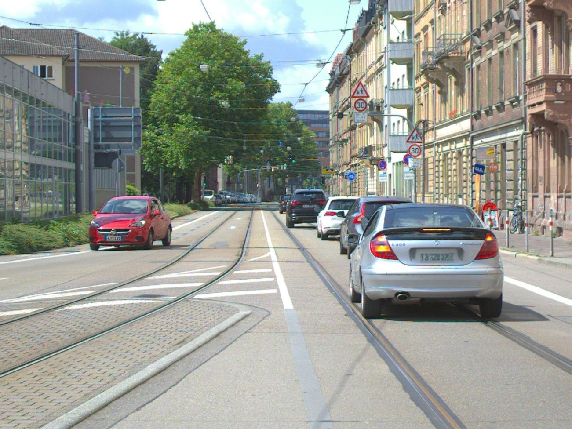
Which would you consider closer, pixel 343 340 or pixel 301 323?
pixel 343 340

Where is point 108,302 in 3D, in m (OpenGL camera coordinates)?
(-2.45, -1.21, -20.89)

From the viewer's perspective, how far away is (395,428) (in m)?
9.98

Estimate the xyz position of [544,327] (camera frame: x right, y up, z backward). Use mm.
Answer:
(2965, -1288, -17276)

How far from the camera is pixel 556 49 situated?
162 feet

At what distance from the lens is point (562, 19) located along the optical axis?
47.3 meters

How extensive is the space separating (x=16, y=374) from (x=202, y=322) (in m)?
5.05

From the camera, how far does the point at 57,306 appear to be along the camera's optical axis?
20147mm

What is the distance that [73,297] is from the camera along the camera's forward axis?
2216cm

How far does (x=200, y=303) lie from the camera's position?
20809mm

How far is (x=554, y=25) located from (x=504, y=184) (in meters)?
13.2

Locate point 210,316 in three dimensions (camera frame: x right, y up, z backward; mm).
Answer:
(-934, -1251, -18590)

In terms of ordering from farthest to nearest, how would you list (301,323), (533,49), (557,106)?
(533,49) → (557,106) → (301,323)

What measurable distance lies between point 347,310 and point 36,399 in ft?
28.8

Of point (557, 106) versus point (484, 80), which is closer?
point (557, 106)

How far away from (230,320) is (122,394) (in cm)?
652

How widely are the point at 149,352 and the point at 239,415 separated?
418 centimetres

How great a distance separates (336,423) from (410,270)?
7546 mm

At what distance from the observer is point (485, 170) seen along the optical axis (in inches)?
2576

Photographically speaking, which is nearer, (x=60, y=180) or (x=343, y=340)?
(x=343, y=340)

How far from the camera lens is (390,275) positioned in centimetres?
1748

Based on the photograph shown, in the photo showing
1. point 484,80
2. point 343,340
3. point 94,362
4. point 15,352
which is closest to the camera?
point 94,362

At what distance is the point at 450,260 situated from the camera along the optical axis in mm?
17490
